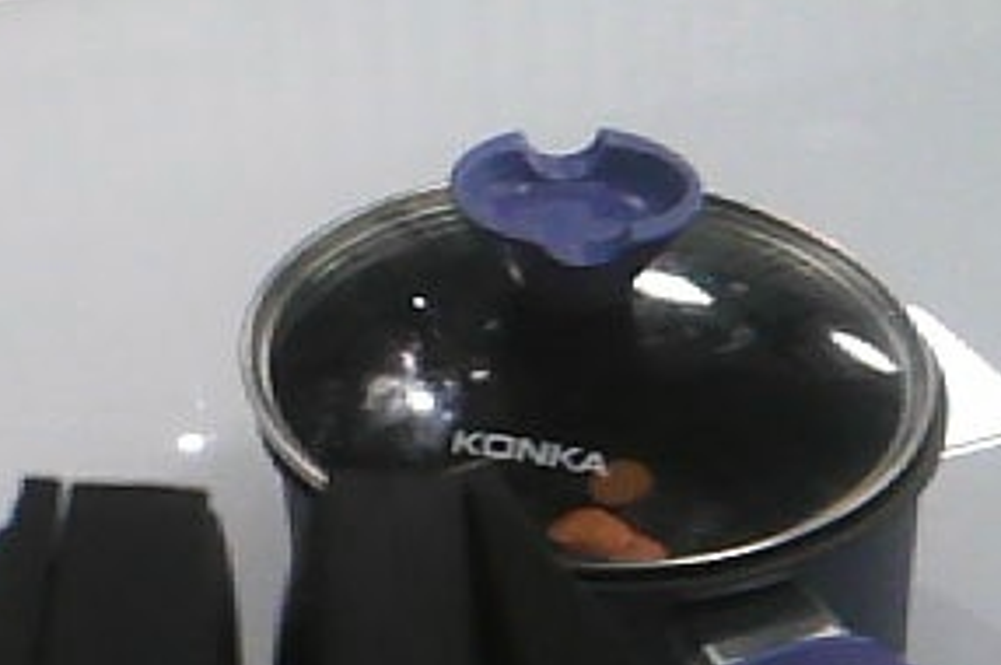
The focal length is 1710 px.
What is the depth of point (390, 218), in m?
0.502
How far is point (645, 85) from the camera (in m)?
0.784
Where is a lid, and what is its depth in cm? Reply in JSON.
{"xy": [715, 393], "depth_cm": 40.7}
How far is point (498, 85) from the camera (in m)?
0.799
